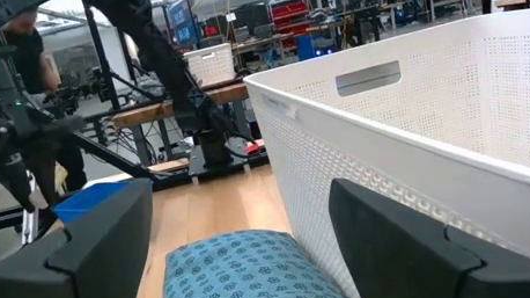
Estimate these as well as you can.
How far do you have to raise or lower the gripper, in its own frame, to point straight at the teal pack seen at [246, 284]?
Options: down: 6 inches | up: 6 inches
Answer:
down: 6 inches
depth of the teal pack seen at [246, 284]
Options: 3 inches | 1 inch | 5 inches | 11 inches
Answer:
11 inches
For the next grasp on the teal pack seen at [246, 284], shift left or shift right?
Options: right | left
Answer:
right
